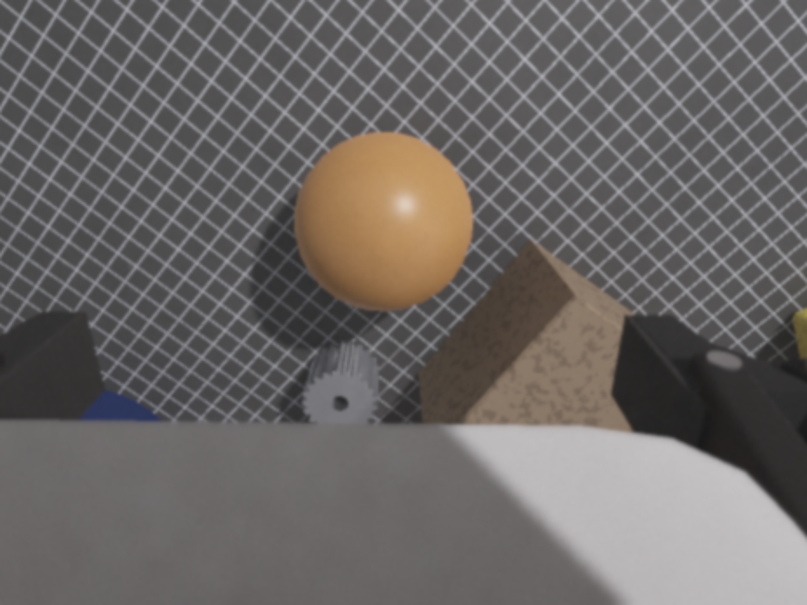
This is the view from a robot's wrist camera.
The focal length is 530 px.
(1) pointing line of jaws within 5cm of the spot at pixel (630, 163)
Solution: No
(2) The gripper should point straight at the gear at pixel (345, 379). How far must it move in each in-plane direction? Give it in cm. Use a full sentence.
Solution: The lateral and vertical move bringing the gripper in line with the gear at pixel (345, 379) is 1.1cm to the left and 5.7cm down.
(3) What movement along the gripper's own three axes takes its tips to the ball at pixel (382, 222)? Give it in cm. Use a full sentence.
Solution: The TCP reaches the ball at pixel (382, 222) after a tool-frame translation of 0.4cm to the right, 1.3cm up and 4.6cm forward.
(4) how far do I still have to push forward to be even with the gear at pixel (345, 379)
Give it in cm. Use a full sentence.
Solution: The approach depth from the fingertips to the gear at pixel (345, 379) is about 7.7cm.
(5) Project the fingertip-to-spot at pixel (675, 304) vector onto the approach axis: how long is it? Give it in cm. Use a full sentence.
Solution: Projected onto the approach axis, the distance from the fingertips to the spot at pixel (675, 304) comes to 10.3cm.
